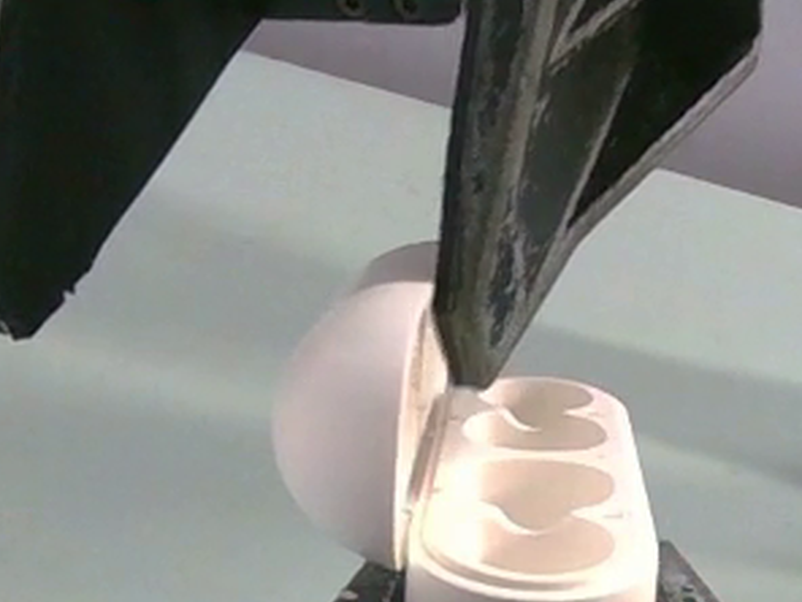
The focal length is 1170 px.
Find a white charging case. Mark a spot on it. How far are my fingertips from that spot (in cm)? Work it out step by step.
Where the fingertips would meet: at (537, 566), depth ~ 14.9 cm
White charging case: at (513, 524), depth ~ 10.5 cm
Ahead = object depth - fingertip depth = 10.5 - 14.9 = -4.4 cm
Right of the fingertips ~ -0.2 cm
Down from the fingertips ~ -0.9 cm
Total distance = sqrt(ahead**2 + right**2 + down**2) = sqrt((-4.4)**2 + (-0.2)**2 + (-0.9)**2) = 4.5 cm
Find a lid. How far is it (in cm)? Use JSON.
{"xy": [361, 380], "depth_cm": 11.1}
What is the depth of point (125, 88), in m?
0.159
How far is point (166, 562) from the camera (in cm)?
48.5
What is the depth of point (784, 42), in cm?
80.3
